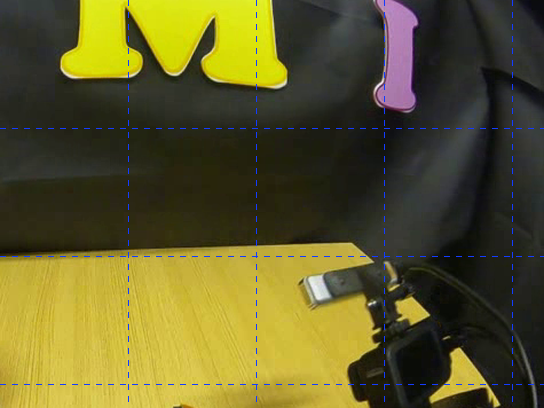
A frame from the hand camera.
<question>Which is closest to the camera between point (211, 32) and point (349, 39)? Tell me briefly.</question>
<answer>point (211, 32)</answer>
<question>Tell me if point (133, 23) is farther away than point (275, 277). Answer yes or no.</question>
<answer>No.</answer>
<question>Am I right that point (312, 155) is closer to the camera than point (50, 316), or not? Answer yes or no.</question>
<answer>No.</answer>
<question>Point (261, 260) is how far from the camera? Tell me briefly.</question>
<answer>It's about 666 mm away.</answer>
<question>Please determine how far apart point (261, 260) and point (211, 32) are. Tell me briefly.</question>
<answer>Somewhere around 437 mm.</answer>
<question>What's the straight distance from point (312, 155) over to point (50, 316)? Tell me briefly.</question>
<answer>My estimate is 516 mm.</answer>
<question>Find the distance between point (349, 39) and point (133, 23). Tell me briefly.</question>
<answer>Estimated: 381 mm.</answer>
